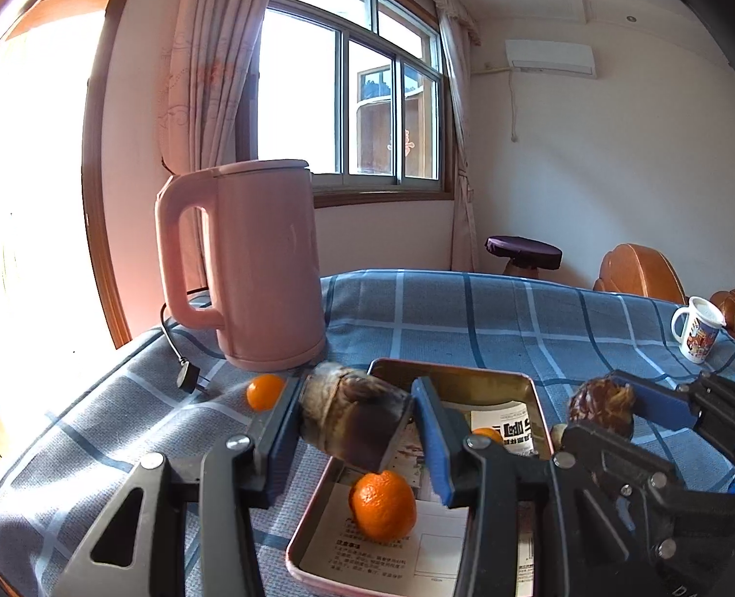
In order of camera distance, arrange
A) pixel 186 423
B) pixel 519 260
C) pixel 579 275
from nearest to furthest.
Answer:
pixel 186 423 < pixel 519 260 < pixel 579 275

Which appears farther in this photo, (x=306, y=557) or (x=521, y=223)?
(x=521, y=223)

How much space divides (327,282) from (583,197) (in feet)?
8.039

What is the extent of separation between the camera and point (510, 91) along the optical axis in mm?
1891

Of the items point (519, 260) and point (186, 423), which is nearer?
point (186, 423)

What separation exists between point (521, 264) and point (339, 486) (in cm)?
210.2

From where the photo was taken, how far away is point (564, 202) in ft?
6.509

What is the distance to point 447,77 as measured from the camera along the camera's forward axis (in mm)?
1843

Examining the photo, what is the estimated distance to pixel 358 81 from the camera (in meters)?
1.360

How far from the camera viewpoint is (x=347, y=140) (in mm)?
1373

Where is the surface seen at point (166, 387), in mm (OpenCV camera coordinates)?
(-216, 94, 256)

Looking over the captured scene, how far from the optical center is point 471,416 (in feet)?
0.823

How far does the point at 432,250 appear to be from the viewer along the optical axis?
7.234ft

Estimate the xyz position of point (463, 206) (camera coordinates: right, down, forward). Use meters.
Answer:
(0.789, -0.765, 2.287)

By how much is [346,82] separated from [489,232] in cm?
180.4

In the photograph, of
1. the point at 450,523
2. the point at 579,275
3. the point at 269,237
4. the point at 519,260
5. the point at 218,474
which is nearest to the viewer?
the point at 218,474

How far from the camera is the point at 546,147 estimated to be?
192.1 cm

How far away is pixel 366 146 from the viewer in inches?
61.75

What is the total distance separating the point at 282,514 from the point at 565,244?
267.2 centimetres

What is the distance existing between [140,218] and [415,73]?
2029 millimetres

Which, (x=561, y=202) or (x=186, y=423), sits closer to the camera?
(x=186, y=423)

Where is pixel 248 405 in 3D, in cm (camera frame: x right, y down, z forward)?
(-11.4, 10.2, 25.6)

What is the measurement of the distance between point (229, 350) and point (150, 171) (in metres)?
0.770
